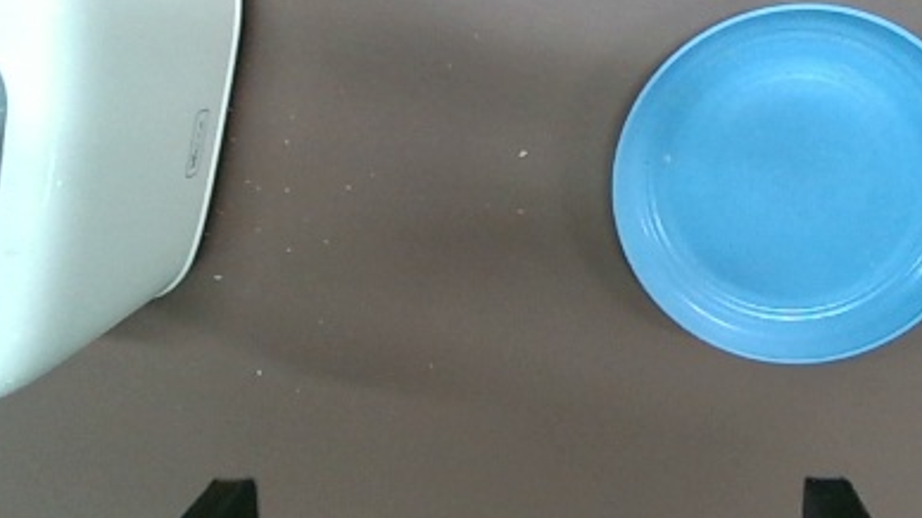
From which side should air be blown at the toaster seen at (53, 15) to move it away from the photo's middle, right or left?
right
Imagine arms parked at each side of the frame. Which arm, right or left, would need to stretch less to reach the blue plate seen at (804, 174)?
right
